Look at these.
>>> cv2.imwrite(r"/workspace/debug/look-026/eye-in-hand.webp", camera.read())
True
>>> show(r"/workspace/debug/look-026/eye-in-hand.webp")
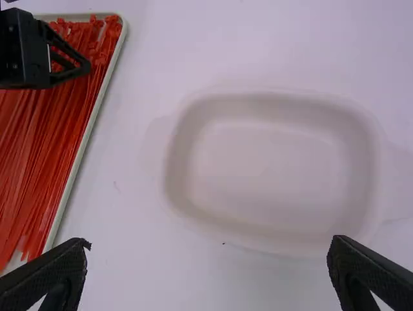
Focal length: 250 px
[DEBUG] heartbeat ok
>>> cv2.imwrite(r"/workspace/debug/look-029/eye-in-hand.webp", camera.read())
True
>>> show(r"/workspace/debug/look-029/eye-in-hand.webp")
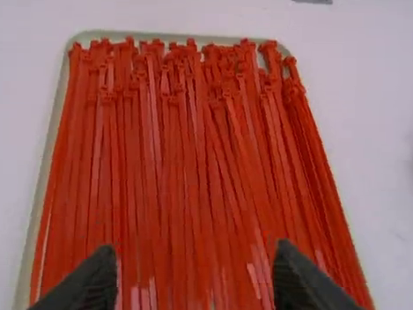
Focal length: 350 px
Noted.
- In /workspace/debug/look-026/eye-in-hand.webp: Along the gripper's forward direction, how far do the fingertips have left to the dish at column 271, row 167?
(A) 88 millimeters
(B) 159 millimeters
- (B) 159 millimeters
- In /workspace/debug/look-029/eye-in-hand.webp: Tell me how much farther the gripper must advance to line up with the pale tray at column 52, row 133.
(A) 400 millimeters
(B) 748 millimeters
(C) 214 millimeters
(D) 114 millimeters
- (C) 214 millimeters
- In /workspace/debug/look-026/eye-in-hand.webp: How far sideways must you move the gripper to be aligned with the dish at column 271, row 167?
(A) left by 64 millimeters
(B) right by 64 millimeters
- (B) right by 64 millimeters
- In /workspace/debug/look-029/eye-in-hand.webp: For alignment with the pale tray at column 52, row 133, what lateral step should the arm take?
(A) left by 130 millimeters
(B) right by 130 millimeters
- (A) left by 130 millimeters
